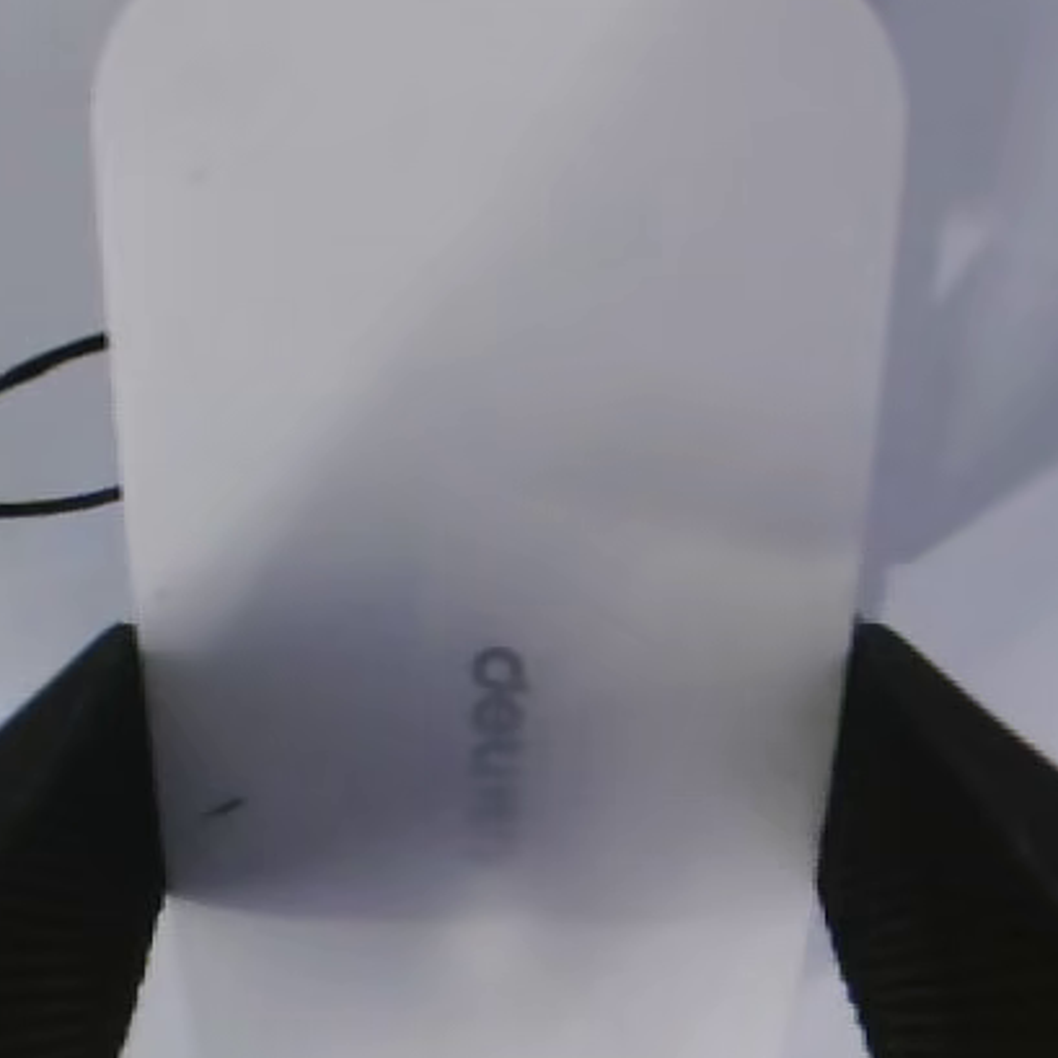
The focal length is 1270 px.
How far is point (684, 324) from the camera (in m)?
0.099
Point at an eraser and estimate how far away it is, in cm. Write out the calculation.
Location: (500, 381)
Opposite edges: (125, 510), (865, 510)
Span in the image = 865 − 125 = 740 px
Physical span ≈ 6.0 cm
Depth = focal length × physical span ÷ span in the image = 1270 × 6.0 ÷ 740 = 10.3 cm
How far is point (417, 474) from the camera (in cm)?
10.2
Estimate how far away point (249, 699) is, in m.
0.109
